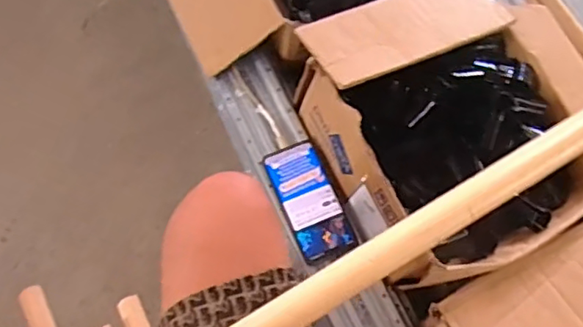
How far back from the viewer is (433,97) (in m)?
0.806

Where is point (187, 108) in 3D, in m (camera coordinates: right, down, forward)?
(-0.175, -0.093, 0.990)

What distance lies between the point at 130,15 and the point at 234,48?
0.319 meters

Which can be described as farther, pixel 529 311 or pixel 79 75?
pixel 79 75

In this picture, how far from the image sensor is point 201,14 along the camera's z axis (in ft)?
2.780

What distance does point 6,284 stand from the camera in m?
0.882

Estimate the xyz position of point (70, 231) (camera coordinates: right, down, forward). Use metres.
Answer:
(-0.349, 0.107, 0.926)

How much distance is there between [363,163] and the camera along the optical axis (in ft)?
2.392

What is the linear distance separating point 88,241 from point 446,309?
0.550 metres

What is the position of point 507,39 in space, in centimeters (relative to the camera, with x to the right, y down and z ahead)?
(30.5, -17.6, 83.2)

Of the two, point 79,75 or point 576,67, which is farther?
point 79,75

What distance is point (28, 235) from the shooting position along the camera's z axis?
3.039ft

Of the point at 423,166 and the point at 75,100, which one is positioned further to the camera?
the point at 75,100

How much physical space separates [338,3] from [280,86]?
0.175 metres

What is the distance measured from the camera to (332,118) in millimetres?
764

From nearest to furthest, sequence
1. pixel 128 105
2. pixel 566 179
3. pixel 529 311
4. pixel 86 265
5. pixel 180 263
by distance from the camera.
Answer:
pixel 180 263
pixel 529 311
pixel 566 179
pixel 86 265
pixel 128 105

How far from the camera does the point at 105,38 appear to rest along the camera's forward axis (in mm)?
1058

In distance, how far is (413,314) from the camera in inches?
30.97

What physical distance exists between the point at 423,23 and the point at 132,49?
52.7cm

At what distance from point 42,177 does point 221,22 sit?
0.420m

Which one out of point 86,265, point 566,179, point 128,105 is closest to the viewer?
point 566,179

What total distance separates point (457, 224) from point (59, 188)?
0.746m

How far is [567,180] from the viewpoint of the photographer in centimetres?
79.3
